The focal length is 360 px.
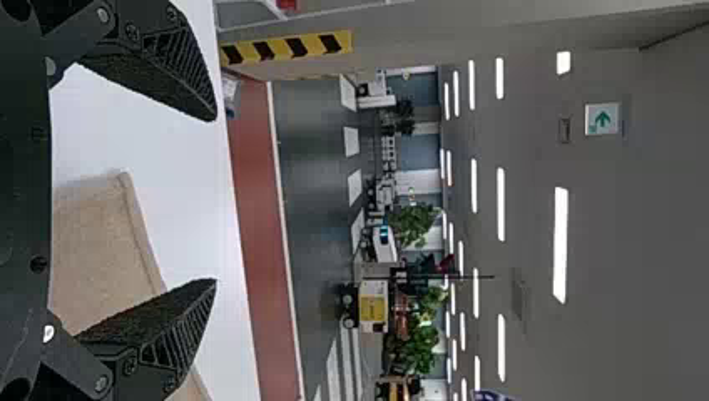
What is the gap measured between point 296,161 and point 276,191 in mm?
698

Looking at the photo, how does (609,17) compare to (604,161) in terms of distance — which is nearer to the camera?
(609,17)

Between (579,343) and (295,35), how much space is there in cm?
381.5

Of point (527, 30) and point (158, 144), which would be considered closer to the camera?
point (158, 144)

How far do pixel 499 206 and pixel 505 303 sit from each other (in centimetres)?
168.6

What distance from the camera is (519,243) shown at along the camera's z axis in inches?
212.12

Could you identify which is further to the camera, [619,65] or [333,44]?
[619,65]

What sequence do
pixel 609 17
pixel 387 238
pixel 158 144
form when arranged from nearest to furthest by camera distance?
pixel 158 144
pixel 609 17
pixel 387 238

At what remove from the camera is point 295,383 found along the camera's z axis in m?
3.31

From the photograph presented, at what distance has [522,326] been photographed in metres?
5.41

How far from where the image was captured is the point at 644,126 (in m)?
2.46

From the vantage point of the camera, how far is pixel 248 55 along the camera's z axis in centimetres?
203.8

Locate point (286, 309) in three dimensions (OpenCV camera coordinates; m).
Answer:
(-0.598, 0.978, 3.184)

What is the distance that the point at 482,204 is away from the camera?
307.00 inches

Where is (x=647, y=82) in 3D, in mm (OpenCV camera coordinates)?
(1963, -780, 2398)

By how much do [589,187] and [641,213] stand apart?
74.2 centimetres

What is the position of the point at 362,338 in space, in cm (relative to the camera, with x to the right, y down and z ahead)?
(14.0, 268.1, 694.2)

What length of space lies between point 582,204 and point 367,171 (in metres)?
6.67

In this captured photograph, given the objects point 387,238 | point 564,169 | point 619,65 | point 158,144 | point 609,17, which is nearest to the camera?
point 158,144

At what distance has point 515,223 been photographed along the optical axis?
552.5cm

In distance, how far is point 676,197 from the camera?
220.2 centimetres

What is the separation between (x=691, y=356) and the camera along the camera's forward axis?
2.17m

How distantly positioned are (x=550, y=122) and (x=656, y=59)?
174.7 cm
